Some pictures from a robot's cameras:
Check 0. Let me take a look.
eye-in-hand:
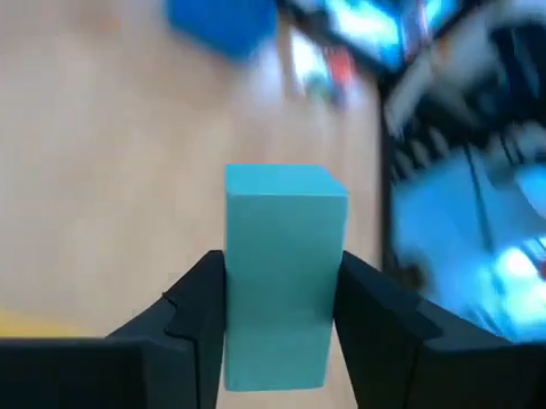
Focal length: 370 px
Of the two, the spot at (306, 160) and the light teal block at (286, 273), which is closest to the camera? light teal block at (286, 273)
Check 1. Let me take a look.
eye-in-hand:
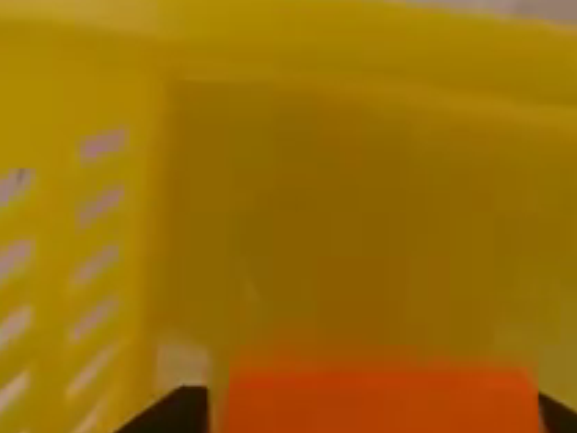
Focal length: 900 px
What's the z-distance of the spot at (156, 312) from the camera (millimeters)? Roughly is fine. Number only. 127
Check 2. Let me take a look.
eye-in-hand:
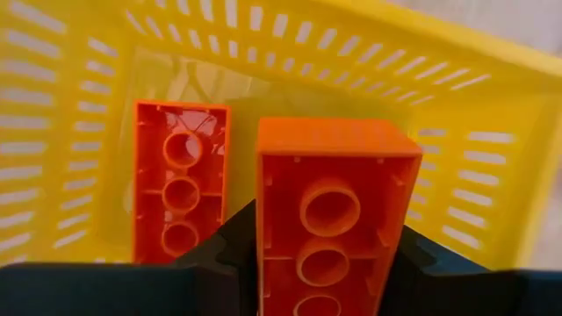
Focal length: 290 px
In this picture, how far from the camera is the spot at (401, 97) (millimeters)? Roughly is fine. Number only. 126
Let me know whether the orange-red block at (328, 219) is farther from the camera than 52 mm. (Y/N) Y.
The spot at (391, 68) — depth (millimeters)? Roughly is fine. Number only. 102
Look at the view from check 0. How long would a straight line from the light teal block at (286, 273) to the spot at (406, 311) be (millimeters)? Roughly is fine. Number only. 31
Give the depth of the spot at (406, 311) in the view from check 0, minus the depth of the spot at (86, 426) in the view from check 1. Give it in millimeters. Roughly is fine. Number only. -50
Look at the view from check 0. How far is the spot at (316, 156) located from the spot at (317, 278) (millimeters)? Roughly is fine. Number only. 485
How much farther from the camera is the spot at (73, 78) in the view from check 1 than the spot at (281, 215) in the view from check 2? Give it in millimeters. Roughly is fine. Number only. 43
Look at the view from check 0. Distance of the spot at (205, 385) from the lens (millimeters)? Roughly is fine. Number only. 74
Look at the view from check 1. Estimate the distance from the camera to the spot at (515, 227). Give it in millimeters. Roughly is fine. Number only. 121
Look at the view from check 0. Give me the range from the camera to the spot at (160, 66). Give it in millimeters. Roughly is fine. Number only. 481
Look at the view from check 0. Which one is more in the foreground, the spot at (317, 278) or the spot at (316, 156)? spot at (317, 278)
